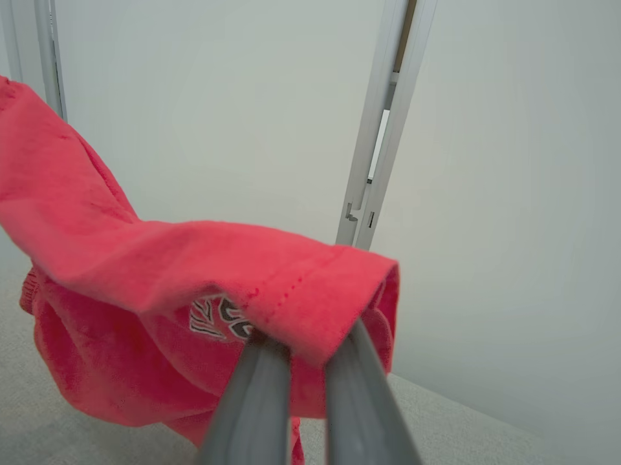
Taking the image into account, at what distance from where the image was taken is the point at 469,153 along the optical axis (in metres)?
0.56

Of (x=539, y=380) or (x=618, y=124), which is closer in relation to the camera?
(x=618, y=124)

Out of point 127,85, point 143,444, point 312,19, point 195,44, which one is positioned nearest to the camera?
point 143,444

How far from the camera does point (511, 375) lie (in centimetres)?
64.7

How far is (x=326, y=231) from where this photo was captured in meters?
0.72

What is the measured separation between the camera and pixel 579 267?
547mm

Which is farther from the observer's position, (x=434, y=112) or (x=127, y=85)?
(x=127, y=85)

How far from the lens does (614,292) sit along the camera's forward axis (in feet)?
1.76

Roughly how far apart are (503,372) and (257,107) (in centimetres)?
74.9

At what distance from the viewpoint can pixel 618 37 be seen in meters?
0.44

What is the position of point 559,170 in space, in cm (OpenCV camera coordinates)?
(39.9, -9.9, 51.8)

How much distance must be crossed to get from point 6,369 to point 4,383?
0.064ft

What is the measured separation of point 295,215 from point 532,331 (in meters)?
0.52

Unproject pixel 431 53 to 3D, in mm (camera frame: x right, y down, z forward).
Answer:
(203, -299, 535)

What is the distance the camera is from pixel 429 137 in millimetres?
575

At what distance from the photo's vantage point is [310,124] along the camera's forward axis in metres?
0.66

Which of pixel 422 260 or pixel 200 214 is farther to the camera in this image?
pixel 200 214

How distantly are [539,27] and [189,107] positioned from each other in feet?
2.28

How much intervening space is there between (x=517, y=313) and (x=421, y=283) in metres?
0.18

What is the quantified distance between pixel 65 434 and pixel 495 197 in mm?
671

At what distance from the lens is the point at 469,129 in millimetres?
548

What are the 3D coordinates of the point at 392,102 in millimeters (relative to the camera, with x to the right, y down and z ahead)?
(149, -236, 580)

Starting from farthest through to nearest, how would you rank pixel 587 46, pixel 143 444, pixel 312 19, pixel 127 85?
pixel 127 85, pixel 312 19, pixel 587 46, pixel 143 444
